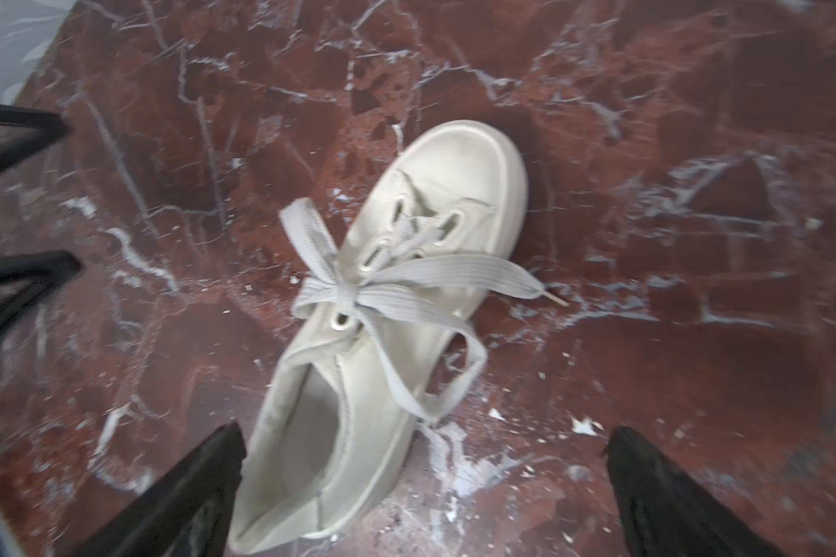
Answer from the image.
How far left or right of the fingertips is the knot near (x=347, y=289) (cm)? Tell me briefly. About 3.5 cm to the left, I think.
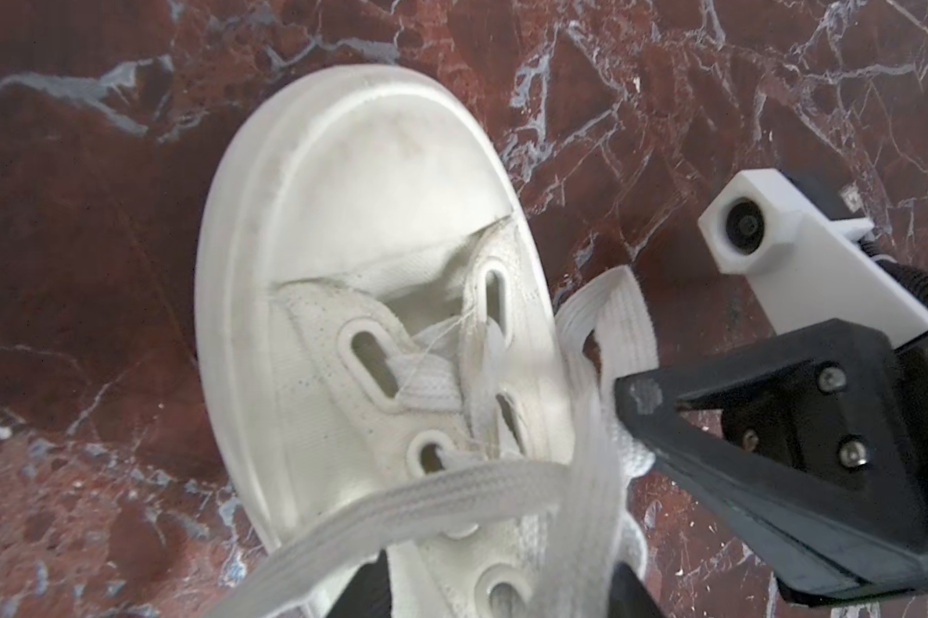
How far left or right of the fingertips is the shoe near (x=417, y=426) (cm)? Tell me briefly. About 1.7 cm to the left, I think.
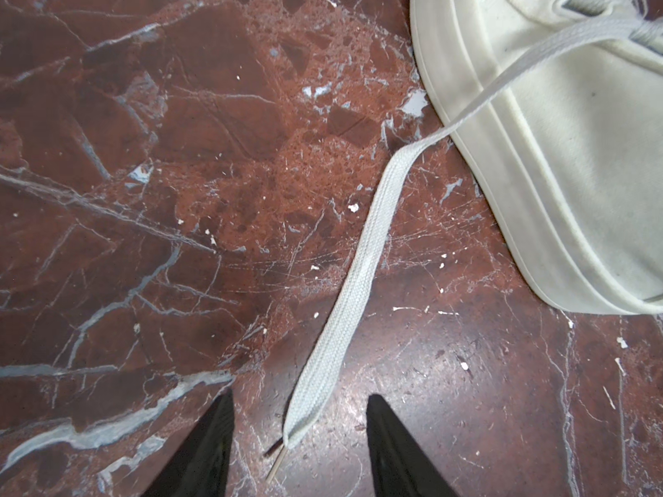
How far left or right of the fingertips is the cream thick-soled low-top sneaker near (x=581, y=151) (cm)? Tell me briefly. About 13.6 cm to the right, I think.
